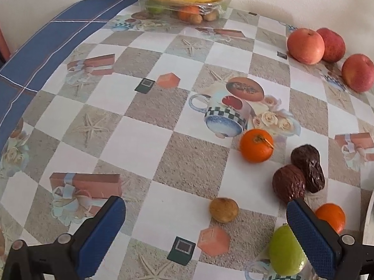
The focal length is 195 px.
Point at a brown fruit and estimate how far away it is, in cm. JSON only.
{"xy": [224, 209], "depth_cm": 16.1}
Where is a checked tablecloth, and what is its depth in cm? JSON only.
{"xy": [144, 145], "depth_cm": 20.5}
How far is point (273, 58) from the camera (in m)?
0.296
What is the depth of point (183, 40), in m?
0.298
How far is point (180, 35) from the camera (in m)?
0.306
